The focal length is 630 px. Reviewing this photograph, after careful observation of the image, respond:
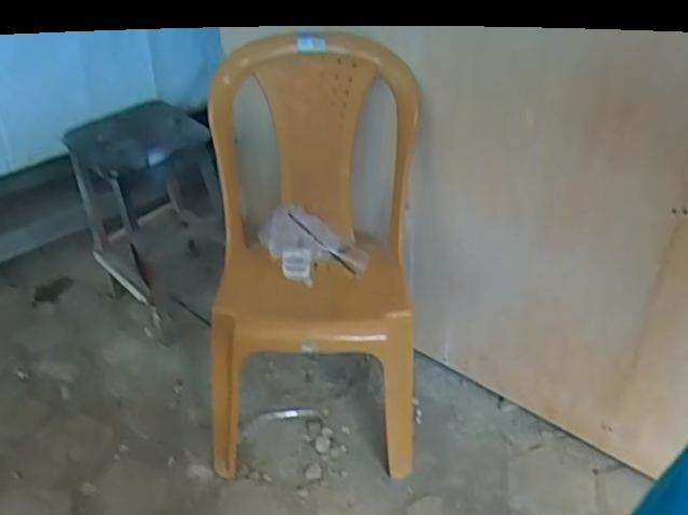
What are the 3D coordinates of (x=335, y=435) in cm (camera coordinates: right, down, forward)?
(-2.1, 43.2, 152.9)

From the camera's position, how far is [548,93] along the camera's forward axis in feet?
2.533

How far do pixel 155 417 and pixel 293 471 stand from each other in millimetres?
365

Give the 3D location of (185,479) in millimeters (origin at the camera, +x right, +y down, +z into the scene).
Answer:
(-354, 499, 1414)

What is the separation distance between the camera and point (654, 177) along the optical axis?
118.7cm

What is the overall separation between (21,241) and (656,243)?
1678 millimetres

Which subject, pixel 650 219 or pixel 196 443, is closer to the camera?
pixel 650 219

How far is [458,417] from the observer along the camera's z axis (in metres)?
1.578

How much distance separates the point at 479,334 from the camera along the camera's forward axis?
161.8cm

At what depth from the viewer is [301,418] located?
5.183 feet

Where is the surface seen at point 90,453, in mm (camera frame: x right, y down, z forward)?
(-579, 449, 1442)

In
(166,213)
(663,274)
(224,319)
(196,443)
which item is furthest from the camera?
(166,213)

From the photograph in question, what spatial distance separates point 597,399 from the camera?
1381 mm

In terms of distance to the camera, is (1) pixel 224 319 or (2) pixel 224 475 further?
(2) pixel 224 475

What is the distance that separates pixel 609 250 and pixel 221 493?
0.973m

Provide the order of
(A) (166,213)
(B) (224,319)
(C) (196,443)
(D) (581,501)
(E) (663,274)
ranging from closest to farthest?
(E) (663,274), (B) (224,319), (D) (581,501), (C) (196,443), (A) (166,213)

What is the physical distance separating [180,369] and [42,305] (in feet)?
1.700

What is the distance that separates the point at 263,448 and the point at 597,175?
3.107ft

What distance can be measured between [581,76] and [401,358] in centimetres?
70.5

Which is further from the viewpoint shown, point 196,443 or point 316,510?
point 196,443

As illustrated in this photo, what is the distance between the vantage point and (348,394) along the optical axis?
1583 mm

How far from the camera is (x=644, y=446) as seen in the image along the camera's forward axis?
4.471ft

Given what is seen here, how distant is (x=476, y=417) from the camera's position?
5.173ft
